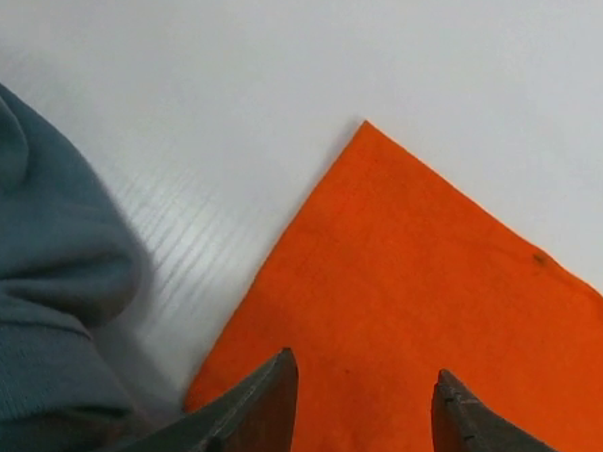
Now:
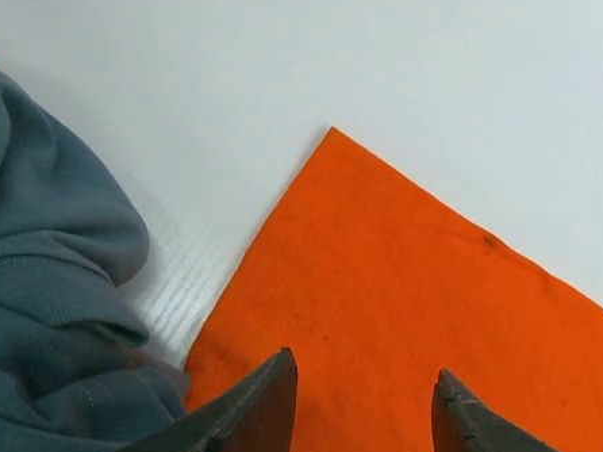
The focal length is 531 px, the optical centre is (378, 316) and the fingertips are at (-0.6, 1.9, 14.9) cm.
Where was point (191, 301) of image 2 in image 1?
[192, 327]
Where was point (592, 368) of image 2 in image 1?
out of view
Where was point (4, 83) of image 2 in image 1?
out of view
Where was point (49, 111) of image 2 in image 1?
[28, 103]
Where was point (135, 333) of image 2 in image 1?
[116, 409]
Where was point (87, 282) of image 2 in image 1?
[52, 349]
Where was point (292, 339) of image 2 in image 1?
[308, 373]
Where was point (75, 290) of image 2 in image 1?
[34, 367]
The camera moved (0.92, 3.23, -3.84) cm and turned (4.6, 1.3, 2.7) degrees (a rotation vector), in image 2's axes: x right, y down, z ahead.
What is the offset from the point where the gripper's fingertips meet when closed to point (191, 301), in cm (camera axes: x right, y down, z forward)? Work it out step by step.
Same point in image 1: (192, 327)
Lens distortion: small
With the camera's turn undone = (192, 327) rotated by (-4.6, -1.3, -2.7) degrees = (179, 379)
Disparity in y = 379 - 301 = 78 px
Pixels from centre = 379 - 316 = 63 px
Depth = (focal length * move down - pixels from centre * move ahead) / disparity = (531 * 3.23 - 63 * (-3.84)) / 78 = (1715.13 - (-241.92)) / 78 = 1957.05 / 78 = 25.1 cm
Right of the camera = (x - centre x) * depth / focal length = (191 - 378) * 25.1 / 531 = -8.8 cm
Down from the camera = (y - centre y) * depth / focal length = (301 - 316) * 25.1 / 531 = -0.7 cm
From the fingertips = (right, down, depth) - fingertips = (-8.8, -0.7, 25.1) - (-0.6, 1.9, 14.9) = (-8.2, -2.6, 10.2) cm
Between the fingers? no
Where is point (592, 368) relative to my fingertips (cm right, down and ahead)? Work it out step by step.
Same point in image 1: out of view, so can't triangulate
Estimated depth ~ 31.4 cm
Right of the camera = (x - centre x) * depth / focal length = (592 - 378) * 31.4 / 531 = 12.7 cm
Down from the camera = (y - centre y) * depth / focal length = (368 - 316) * 31.4 / 531 = 3.1 cm
From the fingertips = (right, down, depth) - fingertips = (12.7, 3.1, 31.4) - (-0.6, 1.9, 14.9) = (13.3, 1.2, 16.5) cm
Between the fingers? no
